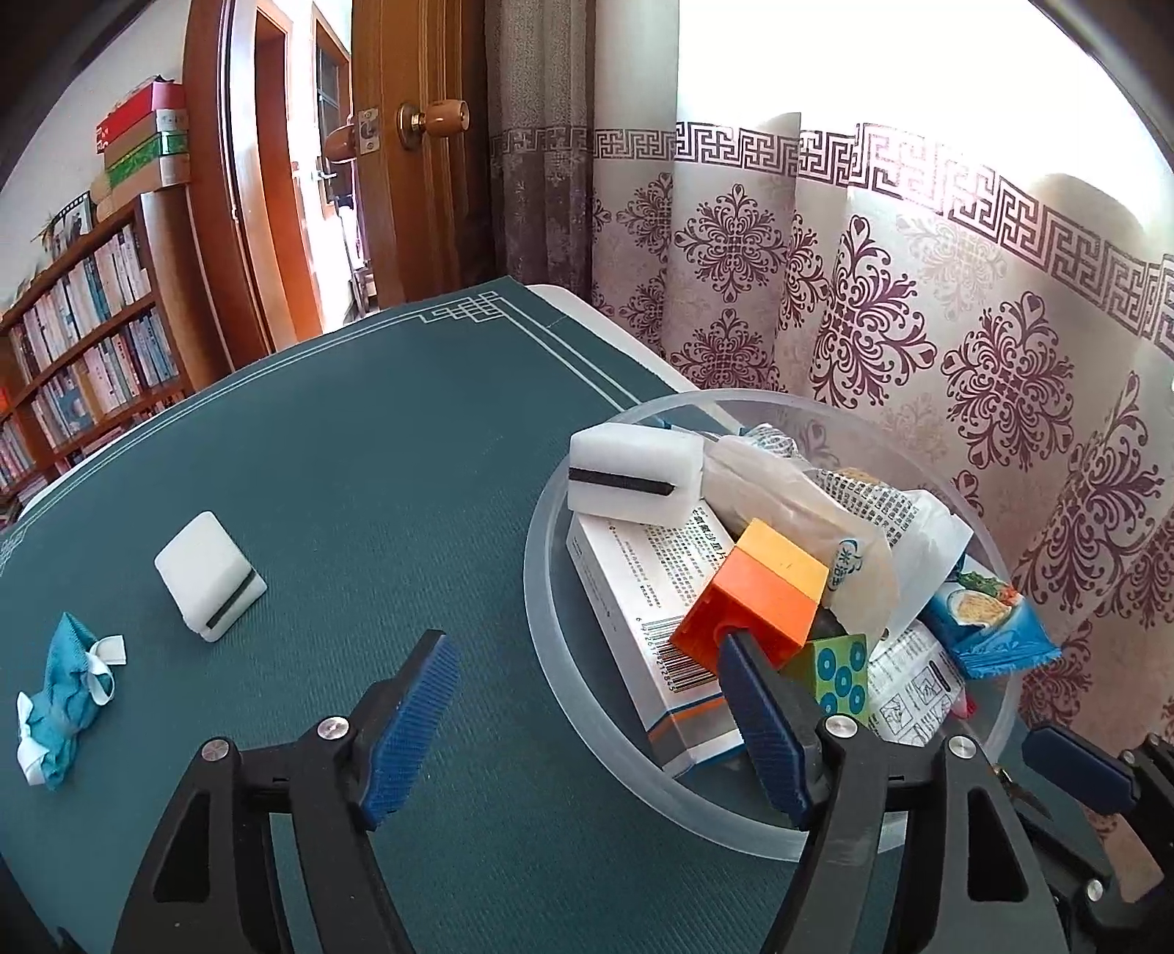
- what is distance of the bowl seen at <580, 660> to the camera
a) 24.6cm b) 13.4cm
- b)
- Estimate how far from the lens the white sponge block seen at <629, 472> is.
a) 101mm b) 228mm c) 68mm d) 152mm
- d)
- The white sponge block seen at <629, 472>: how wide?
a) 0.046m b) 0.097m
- a)
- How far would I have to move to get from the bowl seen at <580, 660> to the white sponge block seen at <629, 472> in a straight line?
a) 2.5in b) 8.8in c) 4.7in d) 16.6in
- a)
